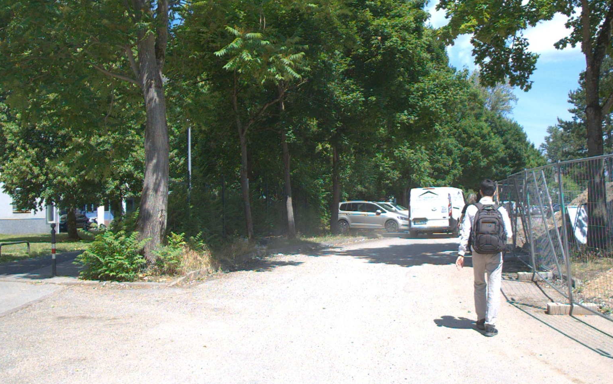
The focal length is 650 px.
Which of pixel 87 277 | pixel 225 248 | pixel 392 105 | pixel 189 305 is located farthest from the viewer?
pixel 392 105

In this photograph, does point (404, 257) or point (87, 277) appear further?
point (404, 257)

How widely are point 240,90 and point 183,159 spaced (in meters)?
9.54

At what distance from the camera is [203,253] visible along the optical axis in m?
13.9

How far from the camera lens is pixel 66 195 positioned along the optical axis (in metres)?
27.0

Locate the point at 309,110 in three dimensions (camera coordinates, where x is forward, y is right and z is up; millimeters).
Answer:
(22377, 91, 2657)

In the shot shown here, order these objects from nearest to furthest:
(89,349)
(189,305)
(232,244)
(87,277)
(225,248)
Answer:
(89,349) → (189,305) → (87,277) → (225,248) → (232,244)

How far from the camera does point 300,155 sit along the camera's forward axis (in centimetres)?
2827

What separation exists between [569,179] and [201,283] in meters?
6.79

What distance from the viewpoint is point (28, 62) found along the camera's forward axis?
13136 mm

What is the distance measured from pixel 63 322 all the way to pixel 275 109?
1565 centimetres

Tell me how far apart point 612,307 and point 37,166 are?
76.7ft

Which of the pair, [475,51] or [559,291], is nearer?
[559,291]

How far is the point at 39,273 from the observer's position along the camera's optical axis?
14156 millimetres

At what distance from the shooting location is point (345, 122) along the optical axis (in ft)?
81.0

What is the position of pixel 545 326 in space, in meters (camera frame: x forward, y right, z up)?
(8.05, 2.98, -1.60)

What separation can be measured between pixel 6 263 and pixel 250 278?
769 centimetres

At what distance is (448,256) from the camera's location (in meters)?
17.3

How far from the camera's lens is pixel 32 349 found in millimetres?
6957

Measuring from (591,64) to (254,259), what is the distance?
9.13 m

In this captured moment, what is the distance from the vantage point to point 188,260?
510 inches

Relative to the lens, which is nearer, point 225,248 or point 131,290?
point 131,290

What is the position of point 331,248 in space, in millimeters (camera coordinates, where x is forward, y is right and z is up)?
(20620, 811, -1731)
